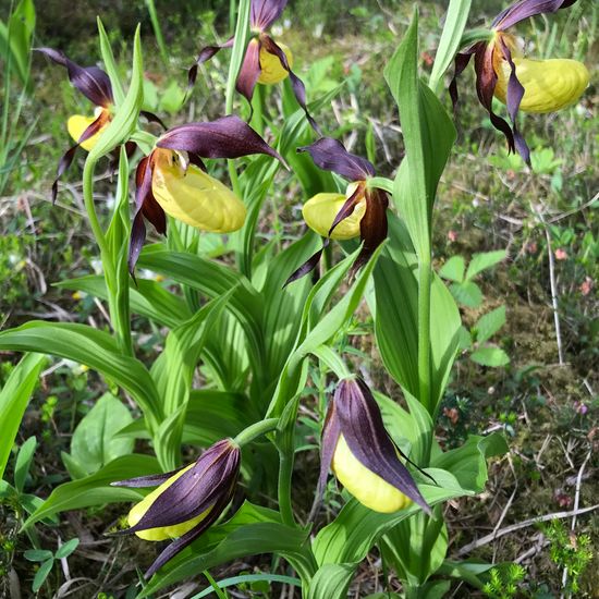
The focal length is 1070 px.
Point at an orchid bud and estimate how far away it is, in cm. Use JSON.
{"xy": [184, 500], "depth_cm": 47.8}
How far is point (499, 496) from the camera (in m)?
0.700
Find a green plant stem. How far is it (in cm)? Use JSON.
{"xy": [105, 259], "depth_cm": 59.7}
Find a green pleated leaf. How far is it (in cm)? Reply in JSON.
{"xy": [417, 139], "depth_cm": 51.1}
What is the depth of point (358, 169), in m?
0.579
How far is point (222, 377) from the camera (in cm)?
72.2
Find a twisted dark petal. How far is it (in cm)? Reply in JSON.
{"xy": [371, 438], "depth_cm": 46.6}
